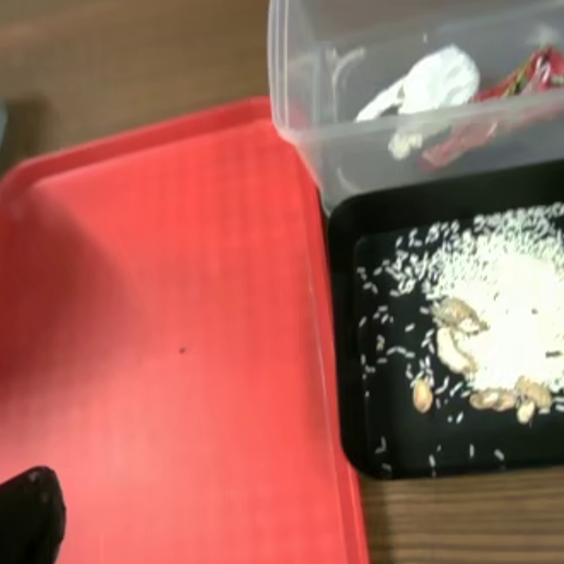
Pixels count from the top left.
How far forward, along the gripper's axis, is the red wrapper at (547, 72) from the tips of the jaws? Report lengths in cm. Around 36.4 centimeters.
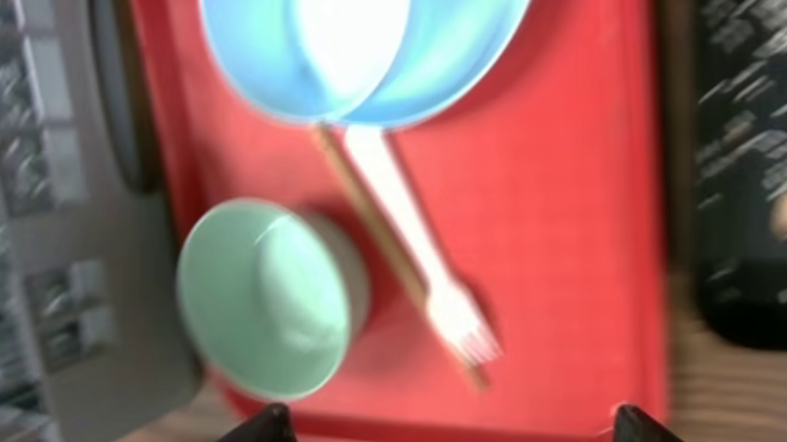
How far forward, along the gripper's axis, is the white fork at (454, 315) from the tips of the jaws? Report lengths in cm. Around 18.7 centimeters.
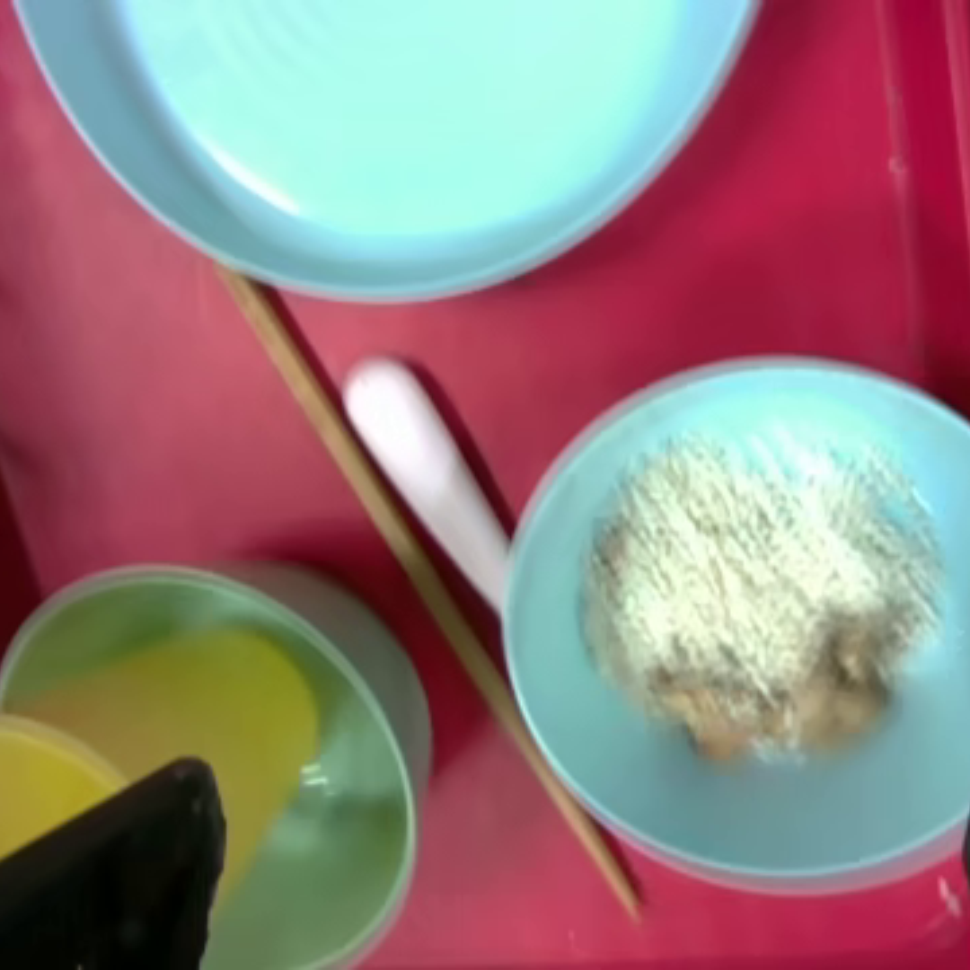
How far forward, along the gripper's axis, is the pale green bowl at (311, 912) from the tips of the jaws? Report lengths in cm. Around 10.4 centimeters.
